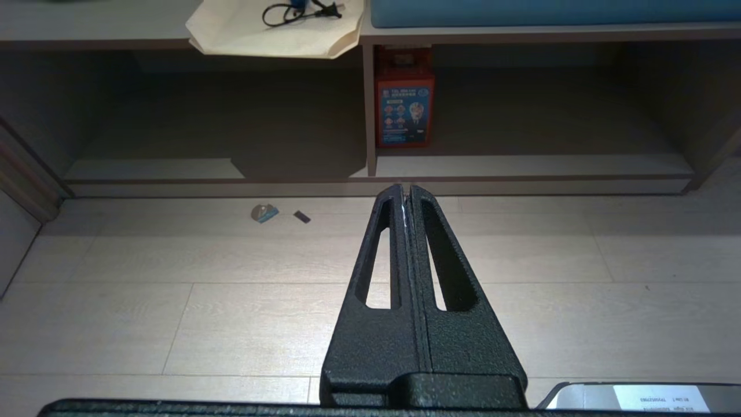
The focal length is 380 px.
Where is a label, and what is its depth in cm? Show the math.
Position in the image: (667, 398)
Endpoints: (617, 398), (703, 399)
Span in pixels = sqrt((703 - 617)^2 + (399 - 398)^2) = 86 px
Physical span ≈ 9.9 cm
Distance = focal length * physical span / span in pixels = 380 * 9.9 / 86 = 43.7 cm
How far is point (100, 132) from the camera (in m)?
1.05
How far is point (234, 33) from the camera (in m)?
0.66
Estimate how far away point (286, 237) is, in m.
0.91
